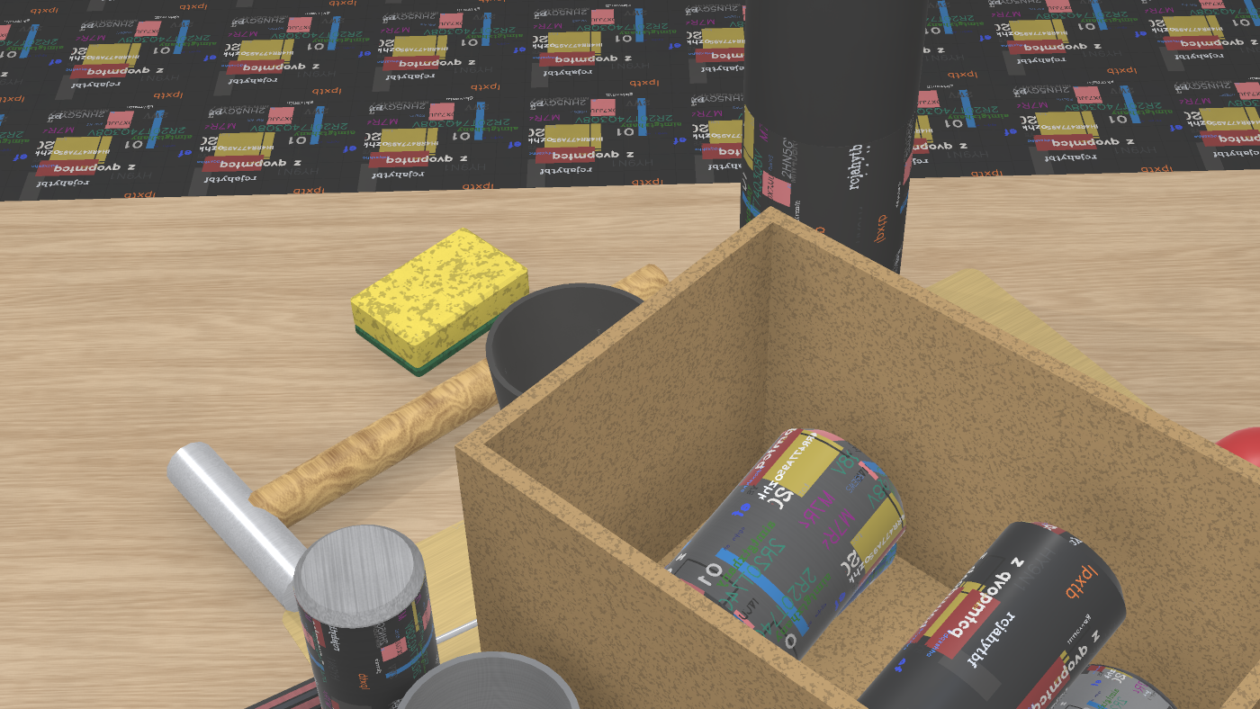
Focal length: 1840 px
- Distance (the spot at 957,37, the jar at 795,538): 2.094 metres.
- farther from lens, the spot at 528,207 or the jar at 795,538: The spot at 528,207.
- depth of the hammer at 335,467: 0.928 metres.
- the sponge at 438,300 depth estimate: 1.013 metres.
